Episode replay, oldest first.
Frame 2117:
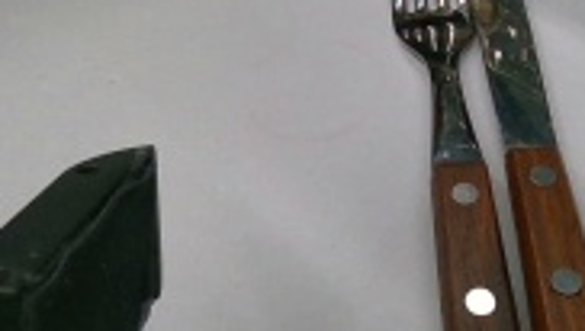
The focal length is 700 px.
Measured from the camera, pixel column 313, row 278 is 15.4 cm away.
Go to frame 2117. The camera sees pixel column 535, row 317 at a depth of 13.4 cm.
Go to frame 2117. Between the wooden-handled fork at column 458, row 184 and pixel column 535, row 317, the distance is 3.4 cm.
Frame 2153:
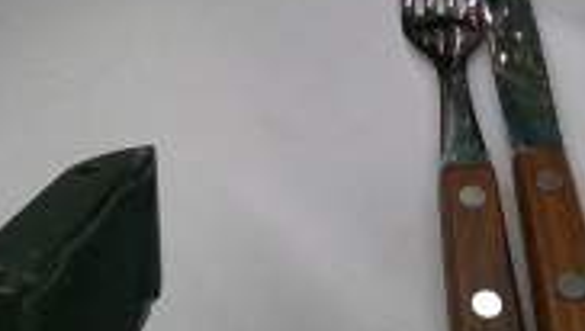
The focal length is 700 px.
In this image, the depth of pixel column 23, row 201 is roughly 18.2 cm.
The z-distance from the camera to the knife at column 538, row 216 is 14.7 cm.
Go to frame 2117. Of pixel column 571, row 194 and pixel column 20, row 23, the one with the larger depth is pixel column 20, row 23.
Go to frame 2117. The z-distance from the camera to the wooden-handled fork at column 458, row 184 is 15.4 cm.
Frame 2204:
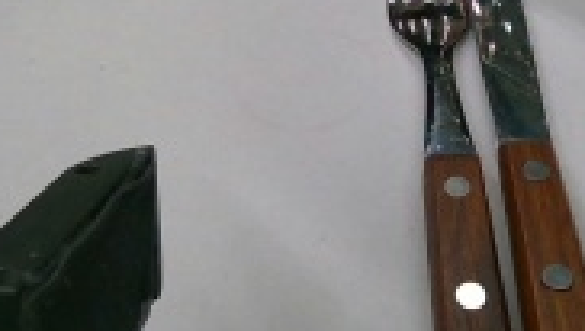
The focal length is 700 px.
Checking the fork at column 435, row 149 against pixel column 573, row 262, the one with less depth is pixel column 573, row 262.
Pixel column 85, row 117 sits 19.2 cm from the camera.
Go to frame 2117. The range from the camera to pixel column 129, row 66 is 21.0 cm.
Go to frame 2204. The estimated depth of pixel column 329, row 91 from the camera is 18.7 cm.
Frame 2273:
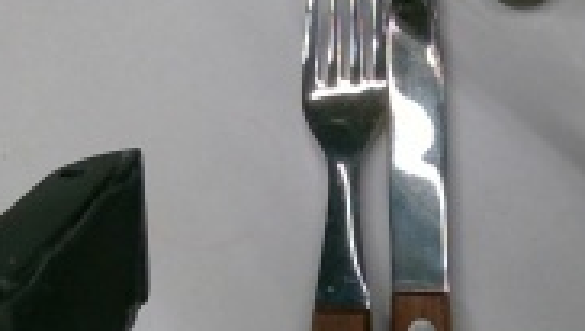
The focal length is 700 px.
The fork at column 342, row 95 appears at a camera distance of 18.8 cm.
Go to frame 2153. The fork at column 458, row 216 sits 15.0 cm from the camera.
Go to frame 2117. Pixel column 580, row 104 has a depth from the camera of 17.6 cm.
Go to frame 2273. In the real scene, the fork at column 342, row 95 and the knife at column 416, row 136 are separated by 2.4 cm, point to point.
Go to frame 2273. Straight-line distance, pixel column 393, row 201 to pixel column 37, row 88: 11.1 cm.
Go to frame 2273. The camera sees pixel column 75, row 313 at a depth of 7.6 cm.
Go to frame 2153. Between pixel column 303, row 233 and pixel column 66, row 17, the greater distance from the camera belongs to pixel column 66, row 17.
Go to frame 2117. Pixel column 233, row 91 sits 19.6 cm from the camera.
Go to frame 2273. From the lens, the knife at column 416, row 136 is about 17.7 cm away.
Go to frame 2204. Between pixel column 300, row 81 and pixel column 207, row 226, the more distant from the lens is pixel column 300, row 81.
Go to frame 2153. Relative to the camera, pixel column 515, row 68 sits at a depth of 18.2 cm.
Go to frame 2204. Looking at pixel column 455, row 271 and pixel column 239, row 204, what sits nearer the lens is pixel column 455, row 271.
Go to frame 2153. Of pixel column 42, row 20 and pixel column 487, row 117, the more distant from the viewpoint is pixel column 42, row 20.
